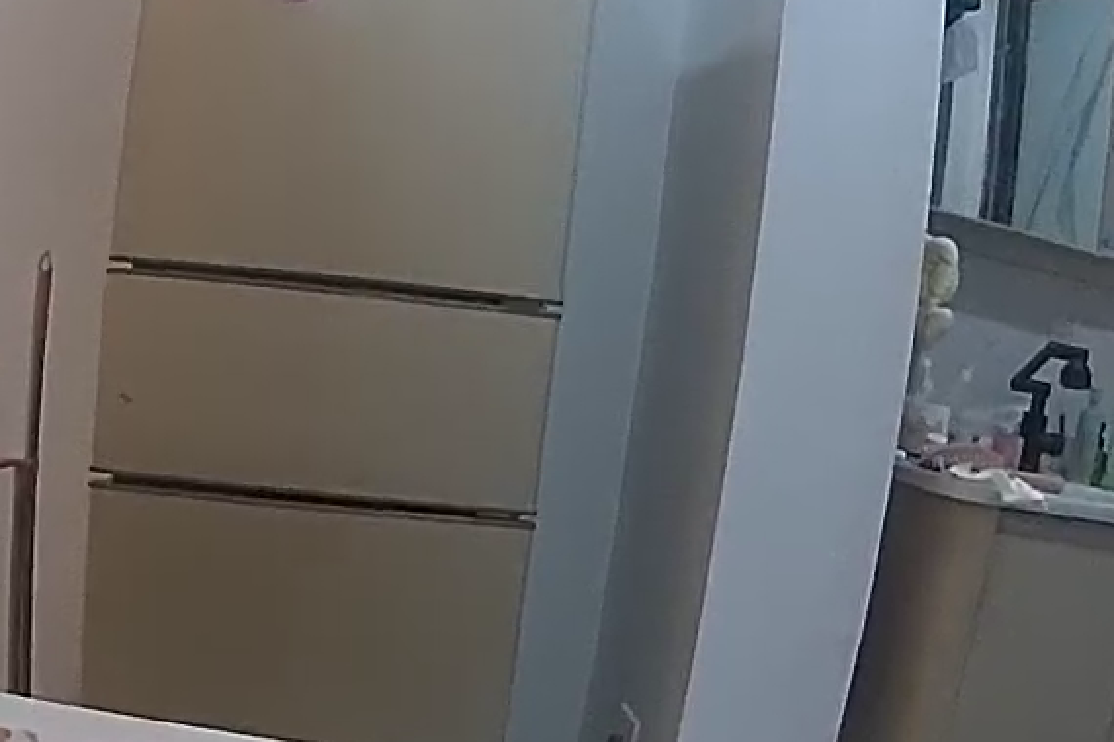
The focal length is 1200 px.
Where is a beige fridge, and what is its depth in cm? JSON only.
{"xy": [333, 305], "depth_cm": 134.6}
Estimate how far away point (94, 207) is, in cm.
177.5
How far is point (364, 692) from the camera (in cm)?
141.9
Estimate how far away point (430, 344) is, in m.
1.362
